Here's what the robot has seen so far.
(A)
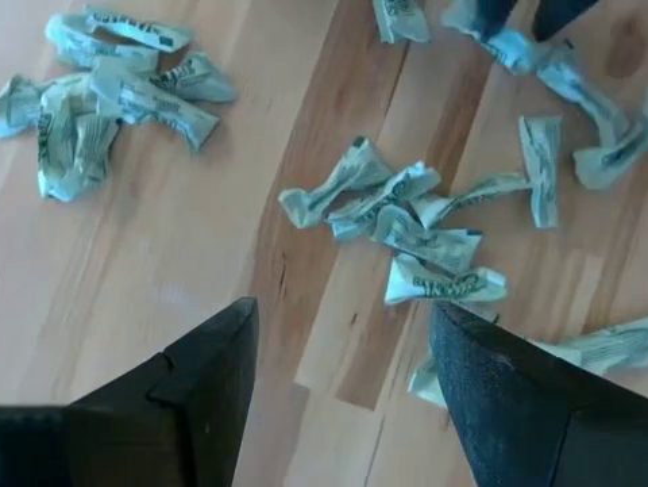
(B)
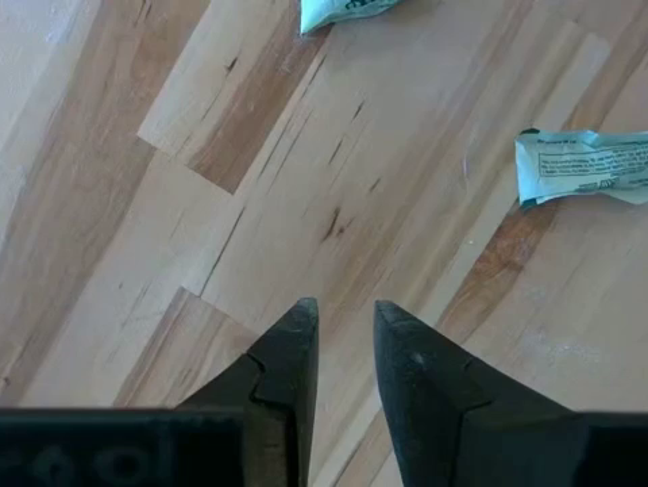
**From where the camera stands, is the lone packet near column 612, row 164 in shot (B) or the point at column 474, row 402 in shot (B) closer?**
The nearer one is the point at column 474, row 402 in shot (B).

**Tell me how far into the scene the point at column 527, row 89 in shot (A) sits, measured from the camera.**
The camera is 23.4 cm from the point at column 527, row 89 in shot (A).

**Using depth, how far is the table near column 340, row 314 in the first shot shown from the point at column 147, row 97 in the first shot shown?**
Around 14.1 cm, point to point.

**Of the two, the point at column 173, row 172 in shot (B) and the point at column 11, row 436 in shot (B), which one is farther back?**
The point at column 173, row 172 in shot (B) is the farther one.

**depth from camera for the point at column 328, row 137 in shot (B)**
16.0 cm or so.

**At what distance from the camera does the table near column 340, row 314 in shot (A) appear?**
The camera is 22.6 cm from the table near column 340, row 314 in shot (A).

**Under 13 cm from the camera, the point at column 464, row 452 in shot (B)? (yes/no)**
Yes

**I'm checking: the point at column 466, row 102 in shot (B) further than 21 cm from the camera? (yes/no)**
No

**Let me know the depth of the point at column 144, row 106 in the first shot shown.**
Close to 20.2 cm.

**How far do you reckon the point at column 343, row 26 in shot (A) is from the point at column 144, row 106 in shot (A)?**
Estimated: 11.2 cm.

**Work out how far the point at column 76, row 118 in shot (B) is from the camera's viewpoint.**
The point at column 76, row 118 in shot (B) sits about 16.4 cm away.

